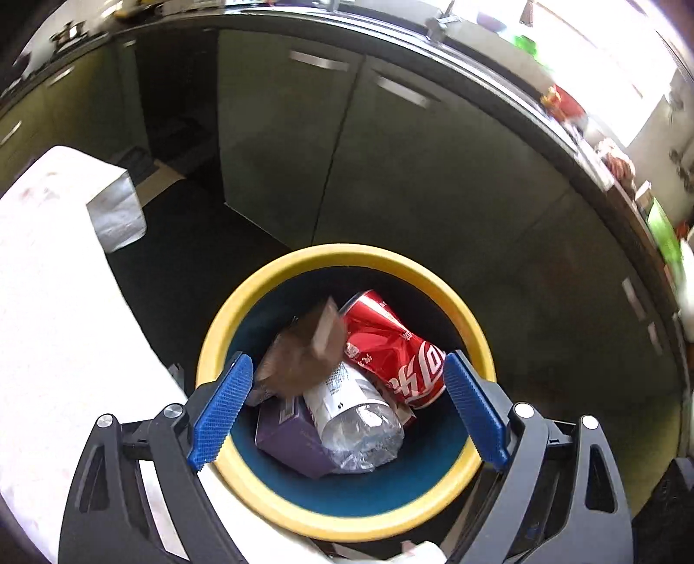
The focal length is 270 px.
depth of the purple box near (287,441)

Roughly 18.3cm.

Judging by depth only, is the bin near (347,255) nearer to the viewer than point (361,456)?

no

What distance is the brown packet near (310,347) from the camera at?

About 18.4cm from the camera.

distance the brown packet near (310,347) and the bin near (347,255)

The distance is about 8.4cm.

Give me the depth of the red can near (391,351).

About 21.1cm from the camera.

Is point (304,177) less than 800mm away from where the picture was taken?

yes

